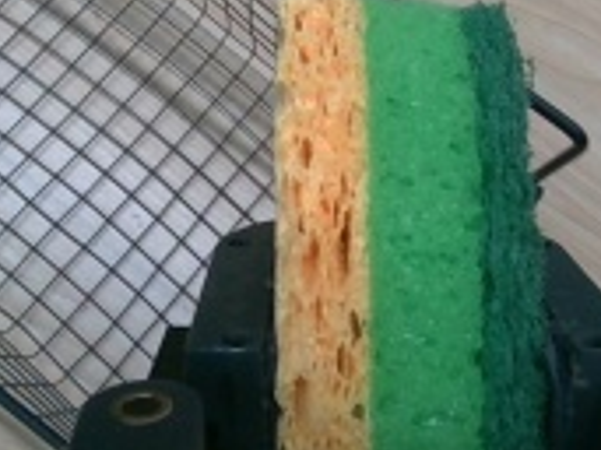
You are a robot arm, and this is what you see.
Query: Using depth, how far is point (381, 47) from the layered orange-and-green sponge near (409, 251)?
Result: Somewhere around 2.3 centimetres.
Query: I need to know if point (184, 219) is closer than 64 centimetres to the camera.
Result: Yep.
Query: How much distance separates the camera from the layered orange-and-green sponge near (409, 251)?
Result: Around 7.5 centimetres.
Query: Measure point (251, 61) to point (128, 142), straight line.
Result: Estimated: 6.1 centimetres.
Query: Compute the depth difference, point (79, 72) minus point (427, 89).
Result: Point (79, 72) sits 22.3 centimetres further back.
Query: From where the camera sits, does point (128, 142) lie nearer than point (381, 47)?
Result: Nope.
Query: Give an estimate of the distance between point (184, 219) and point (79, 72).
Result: The distance is about 7.3 centimetres.
